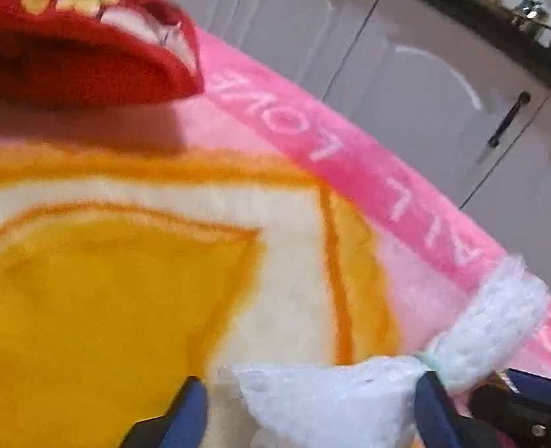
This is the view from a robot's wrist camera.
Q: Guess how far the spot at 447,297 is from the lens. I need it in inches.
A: ~8.6 in
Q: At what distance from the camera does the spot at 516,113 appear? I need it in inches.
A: ~24.4 in
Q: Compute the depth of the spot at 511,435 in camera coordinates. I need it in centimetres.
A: ~13.5 cm
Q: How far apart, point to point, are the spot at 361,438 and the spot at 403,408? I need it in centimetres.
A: ~1.8 cm
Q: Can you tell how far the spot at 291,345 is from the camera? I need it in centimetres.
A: ~15.4 cm
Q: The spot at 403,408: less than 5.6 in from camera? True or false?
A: True
